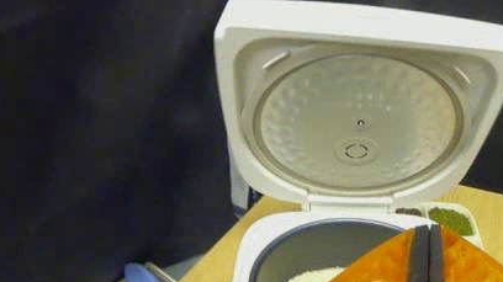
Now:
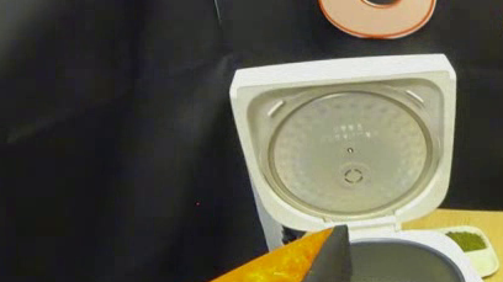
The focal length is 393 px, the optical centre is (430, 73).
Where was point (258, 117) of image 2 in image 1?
[249, 67]
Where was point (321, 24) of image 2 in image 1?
out of view
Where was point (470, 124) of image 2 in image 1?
hidden
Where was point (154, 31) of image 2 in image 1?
out of view
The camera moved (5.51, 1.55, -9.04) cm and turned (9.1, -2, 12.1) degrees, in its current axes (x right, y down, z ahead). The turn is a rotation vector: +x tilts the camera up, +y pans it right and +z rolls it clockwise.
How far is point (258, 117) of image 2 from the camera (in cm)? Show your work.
Same point in image 1: (249, 67)
Lens distortion: too large to triangulate
Depth by eye ≈ 38.0 cm
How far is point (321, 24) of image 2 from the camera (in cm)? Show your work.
Same point in image 1: out of view, so can't triangulate
Depth by eye ≈ 88.0 cm
